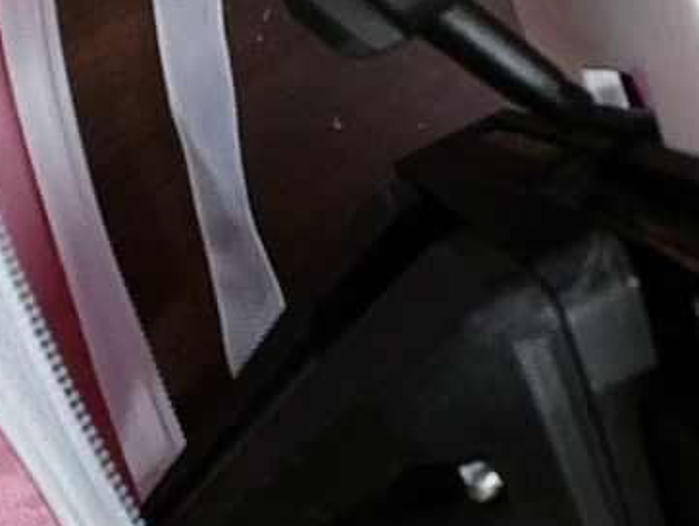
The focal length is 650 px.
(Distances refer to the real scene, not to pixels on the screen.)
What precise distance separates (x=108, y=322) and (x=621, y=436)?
10.6 centimetres

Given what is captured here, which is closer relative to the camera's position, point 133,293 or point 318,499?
point 318,499

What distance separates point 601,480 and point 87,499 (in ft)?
0.206

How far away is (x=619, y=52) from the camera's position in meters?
0.073

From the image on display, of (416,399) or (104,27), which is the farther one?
(104,27)

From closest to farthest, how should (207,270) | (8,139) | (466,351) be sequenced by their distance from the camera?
(466,351)
(8,139)
(207,270)

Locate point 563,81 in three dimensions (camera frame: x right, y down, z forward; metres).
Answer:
(0.027, -0.024, 0.078)

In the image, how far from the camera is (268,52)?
0.166 meters

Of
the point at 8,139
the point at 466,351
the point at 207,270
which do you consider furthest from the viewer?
the point at 207,270

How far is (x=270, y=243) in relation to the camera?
160mm

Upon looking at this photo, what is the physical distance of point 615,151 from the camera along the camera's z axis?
0.260 ft

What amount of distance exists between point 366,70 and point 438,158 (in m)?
0.085

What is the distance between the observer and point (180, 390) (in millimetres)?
144

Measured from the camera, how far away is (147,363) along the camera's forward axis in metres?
0.135

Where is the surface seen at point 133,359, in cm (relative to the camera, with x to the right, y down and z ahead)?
(-4.6, 1.9, 13.3)

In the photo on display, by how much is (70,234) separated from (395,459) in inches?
3.78

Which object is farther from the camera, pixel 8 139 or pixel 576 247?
pixel 8 139

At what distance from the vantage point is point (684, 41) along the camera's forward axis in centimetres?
6.1

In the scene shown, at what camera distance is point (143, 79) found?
0.486 ft

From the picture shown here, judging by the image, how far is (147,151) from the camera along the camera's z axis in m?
0.147

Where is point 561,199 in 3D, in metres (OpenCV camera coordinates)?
(0.025, -0.008, 0.076)

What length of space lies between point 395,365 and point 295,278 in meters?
0.098
